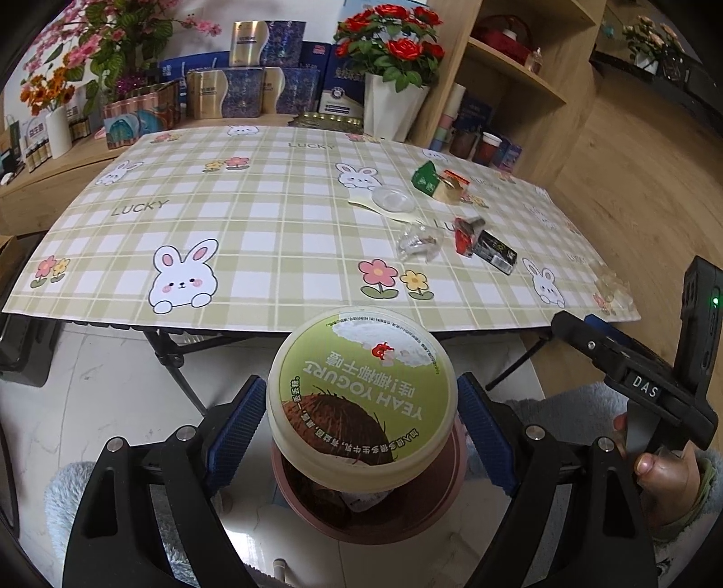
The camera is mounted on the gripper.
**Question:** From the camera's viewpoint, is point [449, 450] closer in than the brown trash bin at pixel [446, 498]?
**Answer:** no

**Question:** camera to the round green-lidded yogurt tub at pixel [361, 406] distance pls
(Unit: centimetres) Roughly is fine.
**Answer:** Roughly 10 centimetres.

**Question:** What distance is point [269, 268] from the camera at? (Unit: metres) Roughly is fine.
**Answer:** Somewhere near 0.26 metres.

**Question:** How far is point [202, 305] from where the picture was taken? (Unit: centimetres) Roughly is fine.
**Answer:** Around 21 centimetres.

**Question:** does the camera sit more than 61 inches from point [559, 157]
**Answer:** no

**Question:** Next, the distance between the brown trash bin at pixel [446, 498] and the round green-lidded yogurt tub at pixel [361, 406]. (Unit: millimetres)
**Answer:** roughly 302 millimetres

